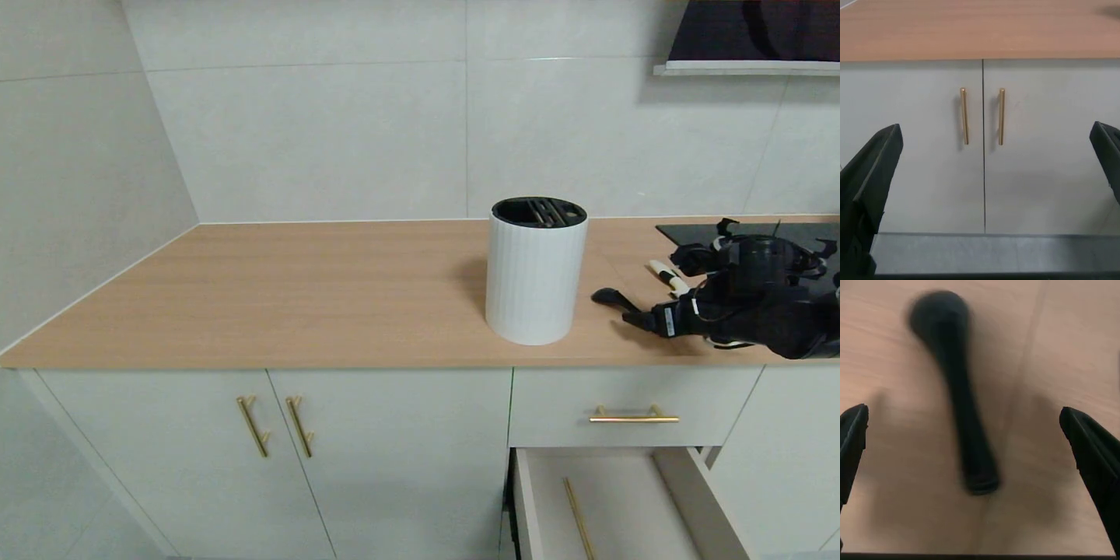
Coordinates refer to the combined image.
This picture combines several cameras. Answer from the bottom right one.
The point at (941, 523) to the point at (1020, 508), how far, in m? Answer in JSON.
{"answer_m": 0.053}
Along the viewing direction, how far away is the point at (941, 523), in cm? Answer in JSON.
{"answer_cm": 16.0}
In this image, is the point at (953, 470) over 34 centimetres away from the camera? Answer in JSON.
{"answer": false}
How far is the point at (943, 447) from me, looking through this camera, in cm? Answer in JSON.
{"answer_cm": 17.5}
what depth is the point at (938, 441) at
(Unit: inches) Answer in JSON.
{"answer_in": 6.9}
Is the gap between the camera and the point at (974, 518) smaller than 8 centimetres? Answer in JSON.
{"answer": false}
